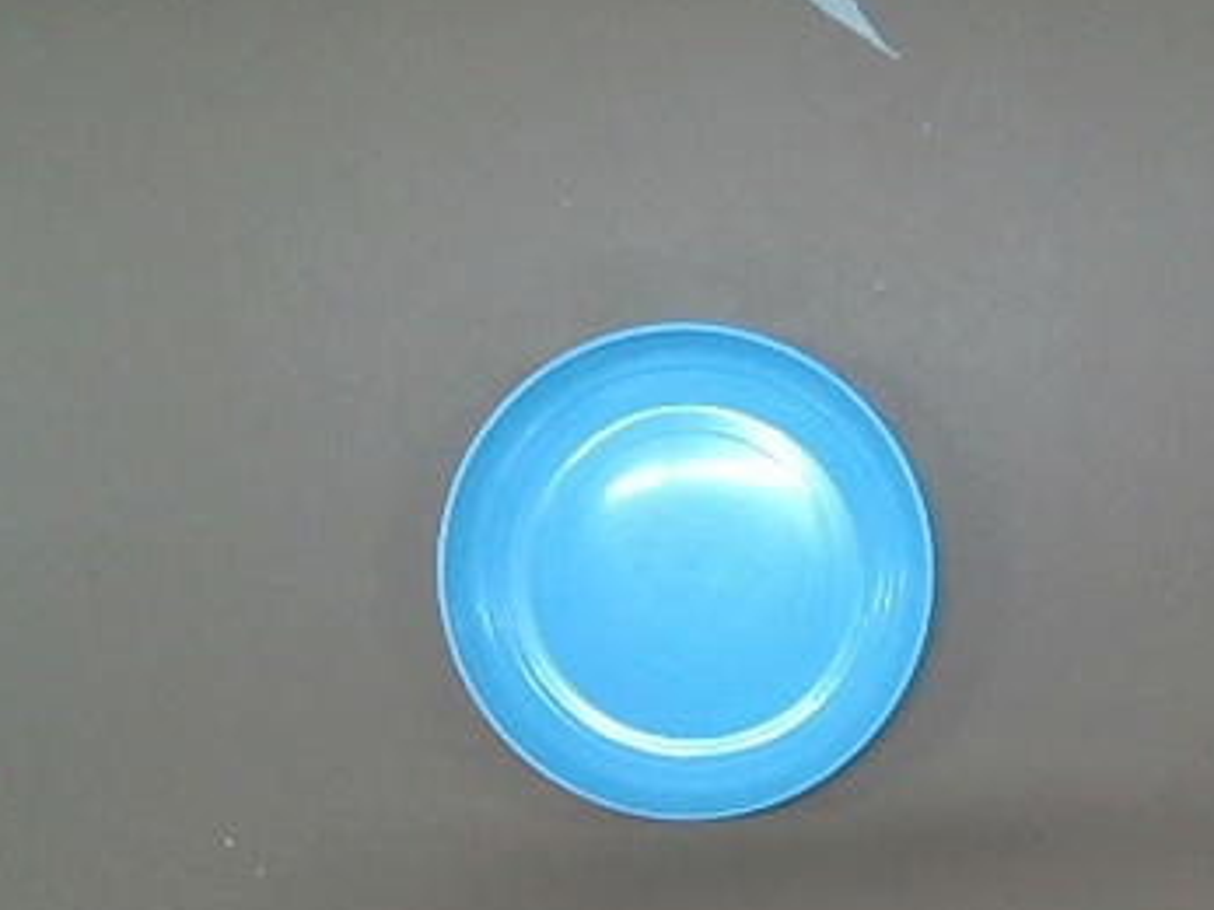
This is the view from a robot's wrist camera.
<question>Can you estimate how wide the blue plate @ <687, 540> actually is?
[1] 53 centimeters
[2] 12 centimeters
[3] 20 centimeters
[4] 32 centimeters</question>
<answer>3</answer>
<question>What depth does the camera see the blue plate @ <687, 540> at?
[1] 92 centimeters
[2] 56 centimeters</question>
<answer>2</answer>
